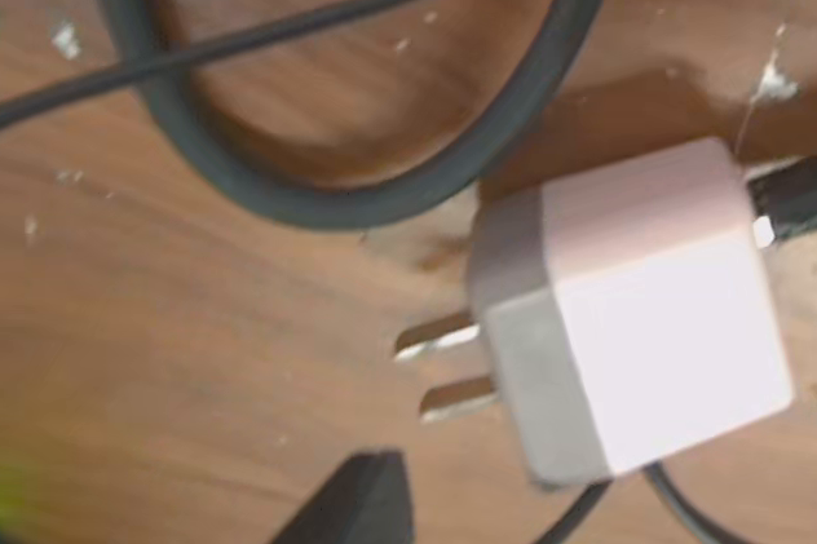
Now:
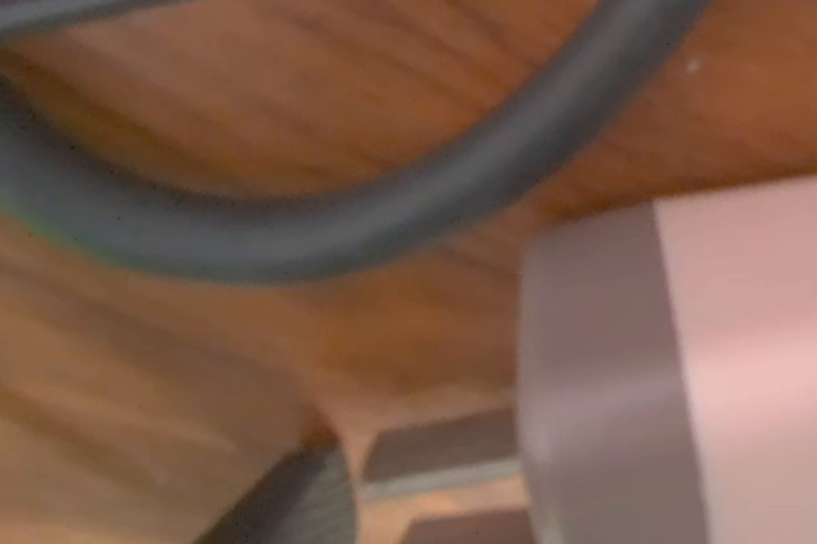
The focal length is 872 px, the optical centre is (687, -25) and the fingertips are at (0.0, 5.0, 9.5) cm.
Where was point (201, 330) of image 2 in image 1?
[310, 271]
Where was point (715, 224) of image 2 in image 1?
[572, 188]
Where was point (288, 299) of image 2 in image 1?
[354, 244]
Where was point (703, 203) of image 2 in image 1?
[569, 179]
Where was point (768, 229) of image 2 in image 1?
[599, 185]
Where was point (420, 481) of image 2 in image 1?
[427, 347]
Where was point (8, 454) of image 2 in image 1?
[199, 362]
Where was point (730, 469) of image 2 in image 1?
[579, 291]
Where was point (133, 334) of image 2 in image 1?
[276, 277]
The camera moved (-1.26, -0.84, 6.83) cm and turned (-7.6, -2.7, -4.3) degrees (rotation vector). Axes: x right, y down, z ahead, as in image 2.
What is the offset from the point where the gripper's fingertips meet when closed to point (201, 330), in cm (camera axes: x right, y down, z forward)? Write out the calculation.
Same point in image 1: (310, 271)
Lens distortion: small
With the camera's turn undone = (310, 271) rotated by (7.6, 2.7, 4.3) degrees = (353, 117)
Parallax in y = 117 − 330 = -213 px
Pixels from centre = 117 − (-25) = 142 px
Depth = (focal length × move down − pixels from centre × move ahead) ÷ parallax = (872 × (-0.84) − 142 × 6.83) ÷ (-213) = (-732.48 − 969.86) ÷ (-213) = -1702.34 ÷ (-213) = 8.0 cm
Right of the camera ≈ -4.5 cm
Down from the camera ≈ 3.0 cm
From the fingertips = (right, down, depth) − fingertips = (-4.5, 3.0, 8.0) − (0.0, 5.0, 9.5) = (-4.5, -2.0, -1.5) cm
Would closing now pinch that exact spot? no
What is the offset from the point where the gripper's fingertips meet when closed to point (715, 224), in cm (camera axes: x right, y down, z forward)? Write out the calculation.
Same point in image 1: (572, 188)
Lens distortion: small
With the camera's turn undone = (572, 188) rotated by (7.6, 2.7, 4.3) degrees = (605, 61)
Parallax in y = 61 − 224 = -163 px
Pixels from centre = 61 − (-25) = 86 px
Depth = (focal length × move down − pixels from centre × move ahead) ÷ parallax = (872 × (-0.84) − 86 × 6.83) ÷ (-163) = (-732.48 − 587.38) ÷ (-163) = -1319.86 ÷ (-163) = 8.1 cm
Right of the camera = (x − centre x) × depth ÷ focal length = (715 − 687) × 8.1 ÷ 872 = 0.3 cm
Down from the camera = (y − centre y) × depth ÷ focal length = (224 − (-25)) × 8.1 ÷ 872 = 2.3 cm
From the fingertips = (right, down, depth) − fingertips = (0.3, 2.3, 8.1) − (0.0, 5.0, 9.5) = (0.3, -2.7, -1.4) cm
Would closing now pinch that exact spot? no
